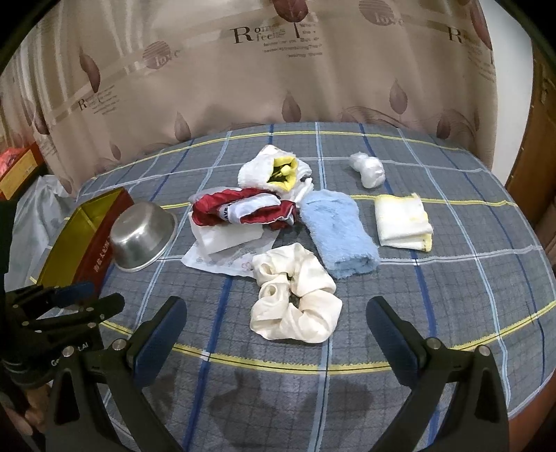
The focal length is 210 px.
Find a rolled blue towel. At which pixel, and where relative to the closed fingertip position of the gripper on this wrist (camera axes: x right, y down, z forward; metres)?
[338, 232], offset (0.060, -0.040, 0.078)

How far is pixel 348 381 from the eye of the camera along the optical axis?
0.140 meters

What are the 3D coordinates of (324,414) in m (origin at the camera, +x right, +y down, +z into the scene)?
(0.037, 0.142, 0.123)

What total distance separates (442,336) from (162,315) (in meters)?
0.226

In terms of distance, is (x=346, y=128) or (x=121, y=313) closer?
(x=121, y=313)

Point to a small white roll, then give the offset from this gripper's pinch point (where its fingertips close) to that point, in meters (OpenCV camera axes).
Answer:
(367, 169), offset (0.129, -0.132, 0.149)

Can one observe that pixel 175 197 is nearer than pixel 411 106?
Yes

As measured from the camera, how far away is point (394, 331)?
0.240ft

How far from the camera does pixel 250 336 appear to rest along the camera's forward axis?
0.580 feet

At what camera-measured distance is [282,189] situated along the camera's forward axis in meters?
0.251

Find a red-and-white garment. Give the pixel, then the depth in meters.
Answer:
(243, 209), 0.189 meters

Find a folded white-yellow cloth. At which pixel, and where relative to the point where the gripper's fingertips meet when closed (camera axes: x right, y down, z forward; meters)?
(403,223), offset (0.144, -0.051, 0.087)

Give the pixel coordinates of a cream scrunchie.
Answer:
(295, 306)

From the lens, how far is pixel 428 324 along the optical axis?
6.06 inches

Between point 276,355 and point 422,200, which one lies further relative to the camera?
point 422,200

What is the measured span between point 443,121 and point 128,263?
75.2 centimetres

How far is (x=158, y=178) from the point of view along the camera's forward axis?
410 mm

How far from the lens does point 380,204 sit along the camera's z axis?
9.55 inches

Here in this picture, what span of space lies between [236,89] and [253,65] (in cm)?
7.0

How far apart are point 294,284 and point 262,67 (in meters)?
0.445

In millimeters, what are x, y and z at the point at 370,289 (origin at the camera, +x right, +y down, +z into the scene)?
(93, 53, 193)

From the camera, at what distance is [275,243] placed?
0.819 feet
